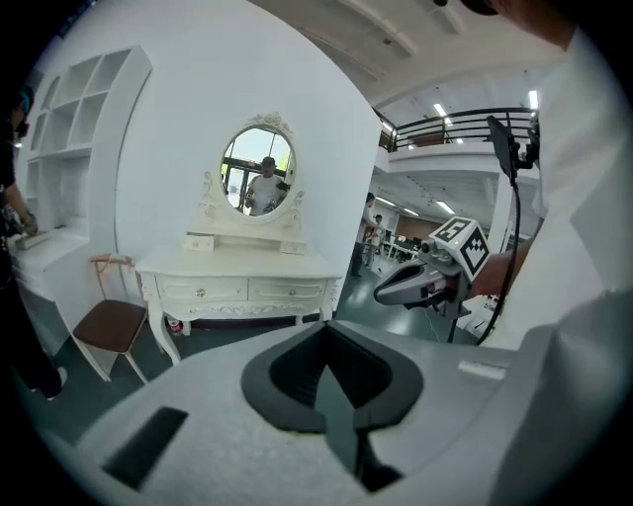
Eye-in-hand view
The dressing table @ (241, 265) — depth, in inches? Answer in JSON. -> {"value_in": 26.2}
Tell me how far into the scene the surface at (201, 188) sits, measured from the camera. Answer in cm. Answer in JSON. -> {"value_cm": 73.2}
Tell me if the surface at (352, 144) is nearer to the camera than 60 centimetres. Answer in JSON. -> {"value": false}
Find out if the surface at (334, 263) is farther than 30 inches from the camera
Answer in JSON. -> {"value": true}
